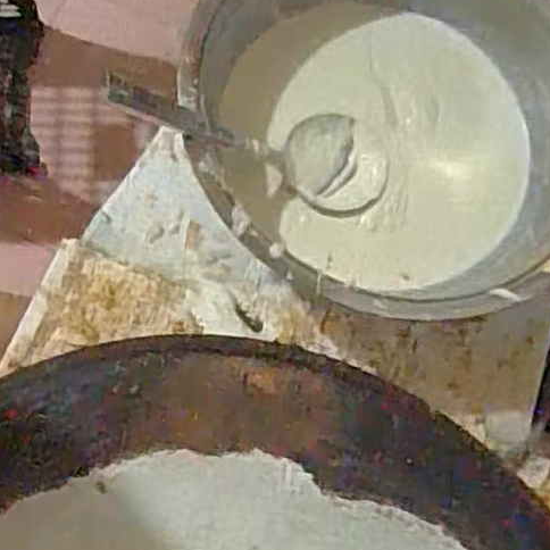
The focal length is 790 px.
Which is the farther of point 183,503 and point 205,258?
point 205,258

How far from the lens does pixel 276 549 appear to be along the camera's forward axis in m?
0.49

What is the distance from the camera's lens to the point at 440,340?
2.811 ft

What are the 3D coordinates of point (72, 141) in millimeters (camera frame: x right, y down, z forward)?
(-382, -252, 1446)

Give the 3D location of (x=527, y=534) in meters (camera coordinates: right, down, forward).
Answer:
(0.154, 0.160, 0.530)

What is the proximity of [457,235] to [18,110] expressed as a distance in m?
0.91

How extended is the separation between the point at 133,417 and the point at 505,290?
1.246ft

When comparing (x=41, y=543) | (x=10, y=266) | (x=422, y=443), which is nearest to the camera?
(x=41, y=543)

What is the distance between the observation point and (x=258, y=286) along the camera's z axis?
2.786 ft

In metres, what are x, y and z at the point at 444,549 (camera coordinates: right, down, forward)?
(0.101, 0.166, 0.512)

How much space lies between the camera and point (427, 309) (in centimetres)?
73.3

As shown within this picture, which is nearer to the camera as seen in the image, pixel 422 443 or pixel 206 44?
pixel 422 443

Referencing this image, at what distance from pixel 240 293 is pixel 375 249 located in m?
0.15

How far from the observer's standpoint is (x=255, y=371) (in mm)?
524

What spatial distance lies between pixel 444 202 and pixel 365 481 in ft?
1.38

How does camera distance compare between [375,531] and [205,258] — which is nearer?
[375,531]

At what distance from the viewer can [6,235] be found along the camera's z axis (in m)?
1.38

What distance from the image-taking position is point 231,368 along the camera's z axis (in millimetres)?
521

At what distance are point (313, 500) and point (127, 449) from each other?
0.12 m

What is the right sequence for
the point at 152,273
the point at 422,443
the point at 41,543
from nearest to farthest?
the point at 41,543 < the point at 422,443 < the point at 152,273

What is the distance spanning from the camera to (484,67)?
89.4cm

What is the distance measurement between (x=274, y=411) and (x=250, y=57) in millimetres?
518

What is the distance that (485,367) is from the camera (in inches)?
34.04
